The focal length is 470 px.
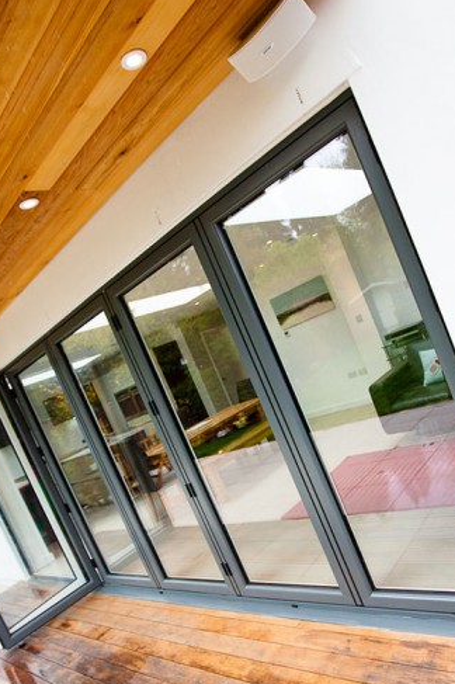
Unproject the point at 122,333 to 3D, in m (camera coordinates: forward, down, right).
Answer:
(3.26, -0.04, -0.69)

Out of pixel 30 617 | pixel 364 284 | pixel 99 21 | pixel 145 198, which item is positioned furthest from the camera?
pixel 30 617

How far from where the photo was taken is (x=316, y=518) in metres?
2.39

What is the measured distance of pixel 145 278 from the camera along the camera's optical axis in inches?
120

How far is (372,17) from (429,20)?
208 mm

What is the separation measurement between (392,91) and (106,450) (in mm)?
3308

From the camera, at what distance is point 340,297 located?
217cm

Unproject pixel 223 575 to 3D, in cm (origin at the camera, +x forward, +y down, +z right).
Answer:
(307, 159, -2)

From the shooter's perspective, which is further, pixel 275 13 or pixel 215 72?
pixel 215 72

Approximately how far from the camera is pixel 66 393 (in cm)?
405

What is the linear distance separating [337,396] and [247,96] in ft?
4.60

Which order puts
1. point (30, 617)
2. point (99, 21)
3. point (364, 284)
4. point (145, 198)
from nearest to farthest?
point (99, 21) → point (364, 284) → point (145, 198) → point (30, 617)

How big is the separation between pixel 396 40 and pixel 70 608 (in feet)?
15.7

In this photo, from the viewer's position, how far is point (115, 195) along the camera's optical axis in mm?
2960

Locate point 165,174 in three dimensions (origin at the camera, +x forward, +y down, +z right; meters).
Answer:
(2.61, -0.87, -0.32)

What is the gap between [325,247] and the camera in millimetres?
2199

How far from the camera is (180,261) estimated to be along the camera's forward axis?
2825mm

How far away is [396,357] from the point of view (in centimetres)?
204

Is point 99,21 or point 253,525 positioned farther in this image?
point 253,525

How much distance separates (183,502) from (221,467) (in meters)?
0.56

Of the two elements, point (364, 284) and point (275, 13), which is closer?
point (275, 13)

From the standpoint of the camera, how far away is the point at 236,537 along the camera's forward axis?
3.07 metres

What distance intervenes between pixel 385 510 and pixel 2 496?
14.8ft
